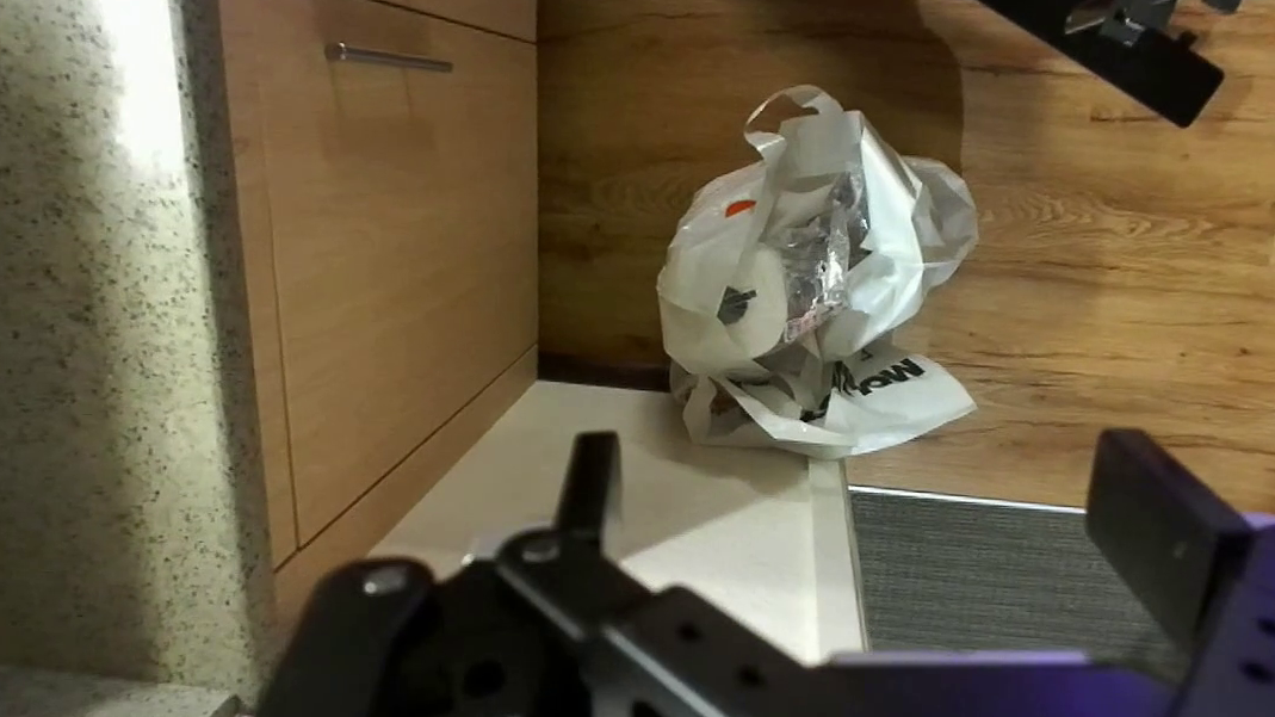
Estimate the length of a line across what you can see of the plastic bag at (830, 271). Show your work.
Actual size ≈ 37.6 cm
Endpoints: (664, 268), (950, 274)
Apparent size = √((950 − 664)² + (274 − 268)²) = 286 px
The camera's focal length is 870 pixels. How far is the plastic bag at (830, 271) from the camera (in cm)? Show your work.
Distance from the camera = focal length × actual size ÷ apparent size = 870 × 37.6 ÷ 286 = 114.4 cm
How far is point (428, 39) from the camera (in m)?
0.890
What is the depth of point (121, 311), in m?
0.520
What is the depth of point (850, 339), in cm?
111.7
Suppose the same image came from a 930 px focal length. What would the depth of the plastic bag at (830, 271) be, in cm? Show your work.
Distance from the camera = focal length × actual size ÷ apparent size = 930 × 37.6 ÷ 286 = 122.3 cm
